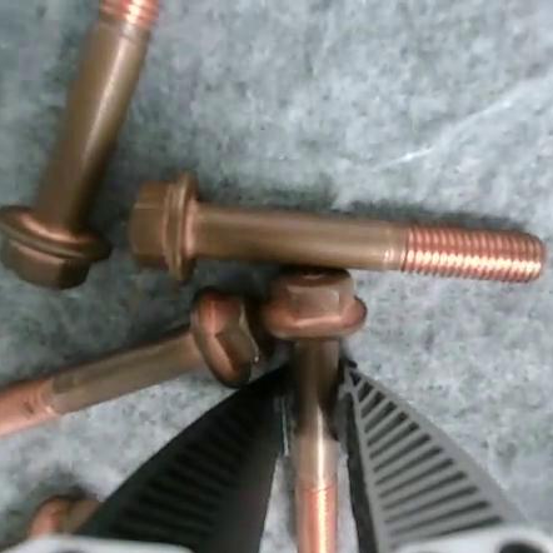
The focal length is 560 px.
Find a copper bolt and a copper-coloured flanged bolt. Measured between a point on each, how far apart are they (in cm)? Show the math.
Copper bolt: pixel (220, 340), depth ≈ 10.6 cm
Copper-coloured flanged bolt: pixel (175, 228), depth ≈ 9.3 cm
Offset across the image ≈ 2.0 cm
Depth offset = 10.6 - 9.3 = 1.3 cm
Straight-line distance = √(offset across the image² + depth offset²) = √(2.0² + 1.3²) = 2.4 cm
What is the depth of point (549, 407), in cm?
12.1
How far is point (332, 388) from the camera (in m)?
0.115
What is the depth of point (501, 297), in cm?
11.4
